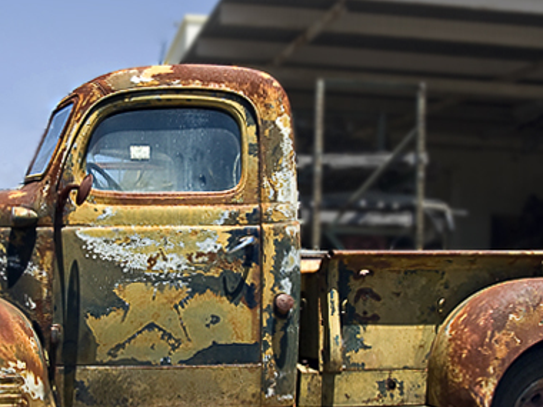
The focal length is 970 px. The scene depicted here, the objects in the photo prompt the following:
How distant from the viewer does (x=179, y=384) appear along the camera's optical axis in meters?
4.63

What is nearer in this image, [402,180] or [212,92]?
[212,92]

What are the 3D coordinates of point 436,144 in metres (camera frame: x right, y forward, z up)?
(3.10, 18.50, 1.10)

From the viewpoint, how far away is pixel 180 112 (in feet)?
16.0

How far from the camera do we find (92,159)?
4.77m

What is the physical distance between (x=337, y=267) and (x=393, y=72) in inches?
380

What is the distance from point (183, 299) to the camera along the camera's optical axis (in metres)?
4.64

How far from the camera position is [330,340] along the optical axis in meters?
4.79

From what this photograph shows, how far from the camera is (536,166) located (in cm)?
1910

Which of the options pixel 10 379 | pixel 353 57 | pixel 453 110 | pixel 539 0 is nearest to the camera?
pixel 10 379

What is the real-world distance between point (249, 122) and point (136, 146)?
0.58 meters

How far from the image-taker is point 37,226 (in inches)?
182

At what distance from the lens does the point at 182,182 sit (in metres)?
4.78

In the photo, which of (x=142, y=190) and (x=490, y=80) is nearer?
(x=142, y=190)

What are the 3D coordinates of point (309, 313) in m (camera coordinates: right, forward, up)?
(0.19, 5.02, -0.57)

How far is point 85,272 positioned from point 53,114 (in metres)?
1.06

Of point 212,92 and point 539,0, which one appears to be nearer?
point 212,92

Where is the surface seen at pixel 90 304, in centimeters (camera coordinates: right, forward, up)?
(-87, 459, -49)

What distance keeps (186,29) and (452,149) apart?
584 centimetres

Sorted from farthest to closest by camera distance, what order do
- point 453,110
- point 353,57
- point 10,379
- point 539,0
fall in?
point 453,110 → point 353,57 → point 539,0 → point 10,379

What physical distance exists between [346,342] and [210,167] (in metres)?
1.11

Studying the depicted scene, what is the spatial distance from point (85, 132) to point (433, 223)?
7455mm

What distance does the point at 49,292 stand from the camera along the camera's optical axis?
4582 mm
